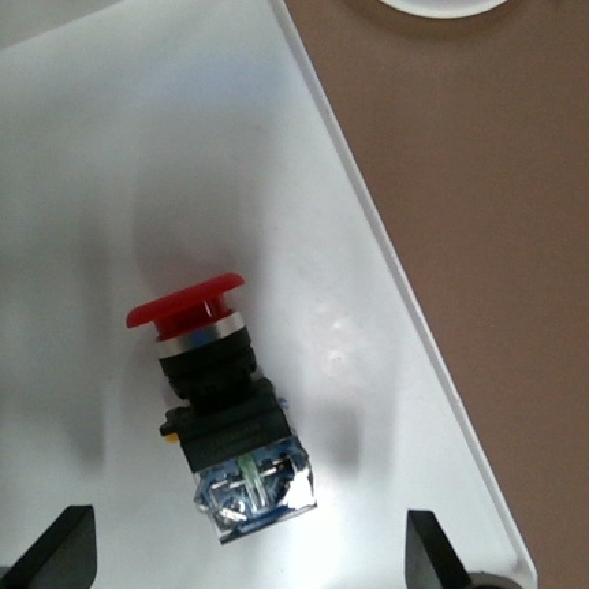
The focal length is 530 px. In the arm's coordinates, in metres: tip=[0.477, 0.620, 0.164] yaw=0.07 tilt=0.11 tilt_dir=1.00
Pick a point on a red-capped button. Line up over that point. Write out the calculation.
Red-capped button: pixel (222, 410)
Spot straight below the gripper: (255, 522)
Error right in the image ~ -0.010 m
Error up in the image ~ 0.036 m
Image right, in the arm's axes = (cos(yaw), sin(yaw)) = (cos(0.07), sin(0.07)) = (0.998, 0.070)
Image up, in the arm's axes = (-sin(yaw), cos(yaw)) = (-0.070, 0.998)
Move = error right * image right + error up * image up = -0.010 * (0.998, 0.070) + 0.036 * (-0.070, 0.998) = (-0.013, 0.035) m
Target = tip + move = (0.477, 0.620) + (-0.013, 0.035) = (0.464, 0.655) m
Distance to move = sqrt((-0.013)**2 + 0.035**2) = 0.037 m
Lined up before the move (within 0.02 m)? 0.037 >= 0.02, so no
